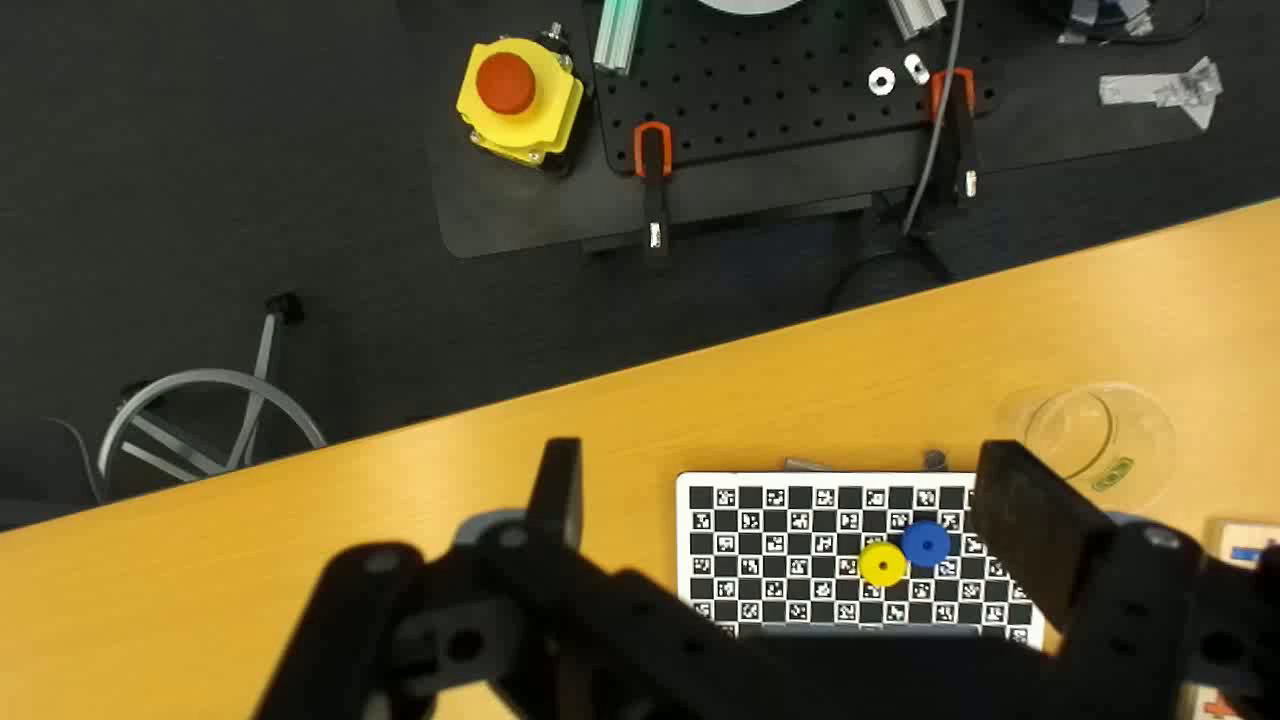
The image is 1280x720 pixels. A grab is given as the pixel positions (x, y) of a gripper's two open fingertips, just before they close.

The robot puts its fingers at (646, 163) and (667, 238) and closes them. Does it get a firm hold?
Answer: No

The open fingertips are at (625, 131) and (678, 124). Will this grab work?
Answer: No

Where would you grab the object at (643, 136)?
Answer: [[625, 189], [680, 188]]

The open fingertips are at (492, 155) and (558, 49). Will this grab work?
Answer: Yes

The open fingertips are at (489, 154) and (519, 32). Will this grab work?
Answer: Yes

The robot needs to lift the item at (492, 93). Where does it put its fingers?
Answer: [[501, 158], [535, 36]]

